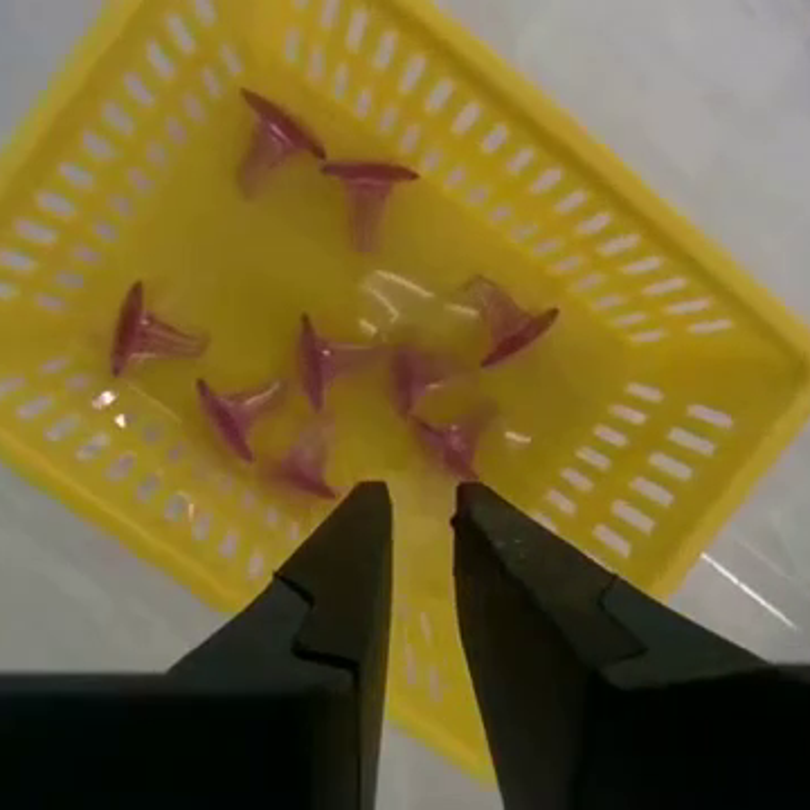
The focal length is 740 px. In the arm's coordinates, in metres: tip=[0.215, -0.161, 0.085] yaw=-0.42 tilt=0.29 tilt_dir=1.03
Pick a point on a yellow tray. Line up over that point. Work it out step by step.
Yellow tray: pixel (709, 338)
Spot straight below the gripper: (396, 447)
Gap right in the image ≈ 0.068 m
Gap up in the image ≈ 0.028 m
Image right, in the arm's axes = (cos(yaw), sin(yaw)) = (cos(-0.42), sin(-0.42)) = (0.913, -0.408)
Image up, in the arm's axes = (-sin(yaw), cos(yaw)) = (0.408, 0.913)
Move = gap right × image right + gap up × image up = 0.068 × (0.913, -0.408) + 0.028 × (0.408, 0.913) = (0.074, -0.002) m
Goal = tip + move = (0.215, -0.161) + (0.074, -0.002) = (0.289, -0.163) m
Distance to move = √(0.074² + (-0.002)²) = 0.074 m
Lined up already (within 0.02 m)? 0.074 ≥ 0.02, so no
